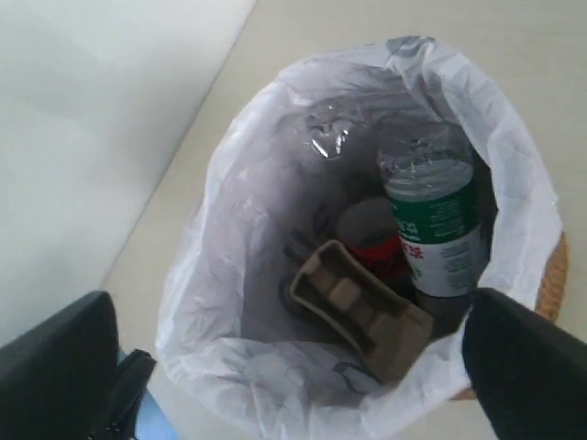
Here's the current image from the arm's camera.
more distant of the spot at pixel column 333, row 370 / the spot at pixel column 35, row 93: The spot at pixel column 35, row 93.
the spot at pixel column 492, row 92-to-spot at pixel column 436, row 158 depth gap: 8.7 cm.
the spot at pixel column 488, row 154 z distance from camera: 22.3 cm.
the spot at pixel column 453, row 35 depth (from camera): 55.1 cm.
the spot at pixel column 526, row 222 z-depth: 19.8 cm.
